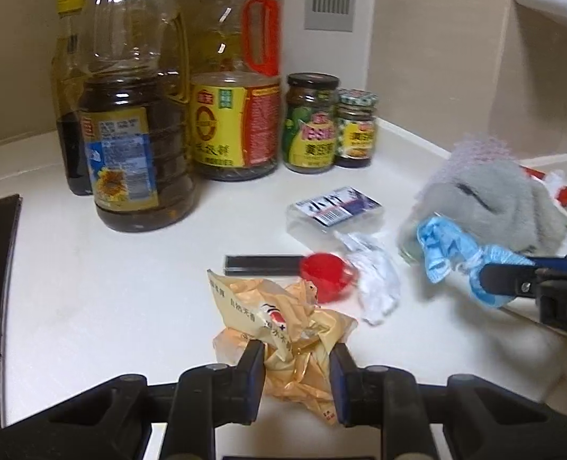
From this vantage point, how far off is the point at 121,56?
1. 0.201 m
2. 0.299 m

2

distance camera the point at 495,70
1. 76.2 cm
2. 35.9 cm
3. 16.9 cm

2

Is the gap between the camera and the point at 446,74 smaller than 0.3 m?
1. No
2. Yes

1

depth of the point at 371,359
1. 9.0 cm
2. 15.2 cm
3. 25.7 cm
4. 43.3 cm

3

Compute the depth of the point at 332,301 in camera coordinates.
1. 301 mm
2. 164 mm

1

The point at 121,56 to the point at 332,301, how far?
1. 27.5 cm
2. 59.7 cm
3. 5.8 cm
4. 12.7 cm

1

